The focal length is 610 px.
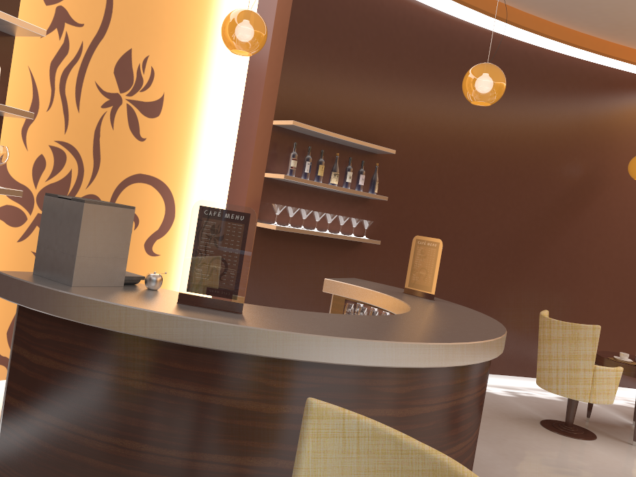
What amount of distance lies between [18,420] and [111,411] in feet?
1.49

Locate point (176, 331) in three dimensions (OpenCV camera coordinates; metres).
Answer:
(-0.50, 0.32, 2.12)

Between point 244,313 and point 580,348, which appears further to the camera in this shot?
point 580,348

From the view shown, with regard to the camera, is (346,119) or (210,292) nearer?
(210,292)

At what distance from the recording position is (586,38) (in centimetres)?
670

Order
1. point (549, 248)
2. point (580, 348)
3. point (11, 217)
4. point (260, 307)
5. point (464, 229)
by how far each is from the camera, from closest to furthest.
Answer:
point (260, 307) → point (11, 217) → point (580, 348) → point (464, 229) → point (549, 248)

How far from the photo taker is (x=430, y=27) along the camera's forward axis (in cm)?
611

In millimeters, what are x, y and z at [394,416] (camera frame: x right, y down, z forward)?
(304, 704, 2400)

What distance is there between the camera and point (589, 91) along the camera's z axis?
23.0ft

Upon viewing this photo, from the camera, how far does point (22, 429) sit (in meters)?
2.35

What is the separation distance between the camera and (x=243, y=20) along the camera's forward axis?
12.4 feet

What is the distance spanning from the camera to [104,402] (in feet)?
7.25

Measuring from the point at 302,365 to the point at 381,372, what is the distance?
33 centimetres

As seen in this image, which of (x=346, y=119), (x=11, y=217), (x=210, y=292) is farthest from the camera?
(x=346, y=119)

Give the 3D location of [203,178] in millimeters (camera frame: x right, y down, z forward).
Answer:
(-1055, -551, 5573)

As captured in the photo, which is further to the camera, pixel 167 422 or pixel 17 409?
pixel 17 409

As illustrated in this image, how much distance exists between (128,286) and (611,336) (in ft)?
21.3

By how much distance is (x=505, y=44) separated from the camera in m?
6.57

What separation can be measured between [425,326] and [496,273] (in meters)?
4.26

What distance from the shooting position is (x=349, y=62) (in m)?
5.59

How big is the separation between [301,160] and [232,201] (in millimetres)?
1305

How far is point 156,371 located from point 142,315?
0.22 metres

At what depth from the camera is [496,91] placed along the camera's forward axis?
4159 millimetres
